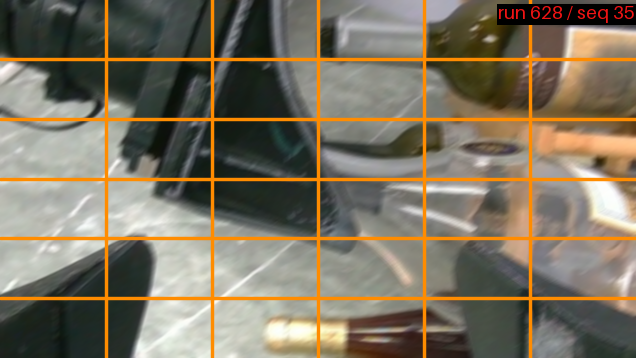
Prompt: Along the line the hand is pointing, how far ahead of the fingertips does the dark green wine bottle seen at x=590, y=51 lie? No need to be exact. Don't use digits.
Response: one hundred seventy-six millimetres

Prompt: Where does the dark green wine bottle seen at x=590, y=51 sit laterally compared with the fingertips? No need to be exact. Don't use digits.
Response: right: one hundred sixty-one millimetres

